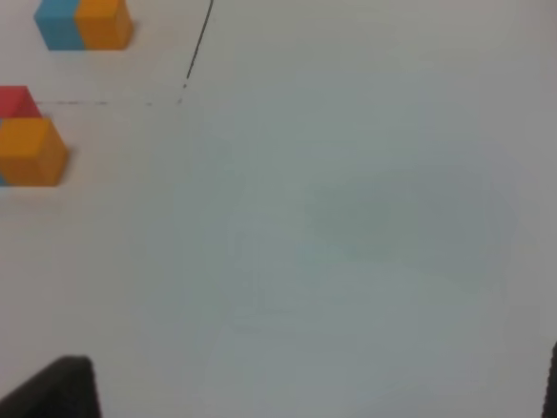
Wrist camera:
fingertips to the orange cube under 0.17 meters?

No

